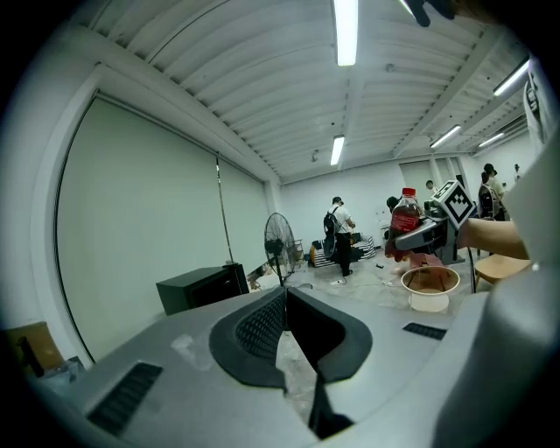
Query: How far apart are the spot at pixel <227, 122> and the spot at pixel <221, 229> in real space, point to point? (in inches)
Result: 59.9 in.
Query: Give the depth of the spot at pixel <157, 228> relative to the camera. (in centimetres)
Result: 86.4 cm.
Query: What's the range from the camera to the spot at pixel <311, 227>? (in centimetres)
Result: 388.7 cm.
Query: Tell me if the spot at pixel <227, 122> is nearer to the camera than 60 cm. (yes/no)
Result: No.
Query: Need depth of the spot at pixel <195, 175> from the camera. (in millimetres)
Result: 1345 mm.
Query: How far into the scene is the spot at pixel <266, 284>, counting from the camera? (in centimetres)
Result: 204.7 cm.
